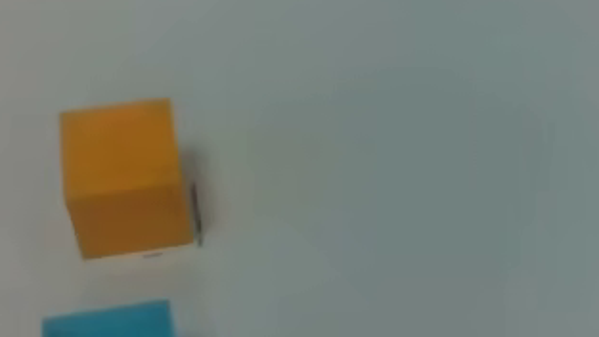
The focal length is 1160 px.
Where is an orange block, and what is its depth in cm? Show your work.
Location: (123, 188)
Edge pixels: (113, 106), (134, 250)
Span in the image = sqrt((134 - 113)**2 + (250 - 106)**2) = 146 px
True span ~ 5.4 cm
Distance from the camera = focal length * true span / span in the image = 1160 * 5.4 / 146 = 42.9 cm
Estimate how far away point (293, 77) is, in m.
0.503
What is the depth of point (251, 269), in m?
0.439
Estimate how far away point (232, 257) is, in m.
0.441
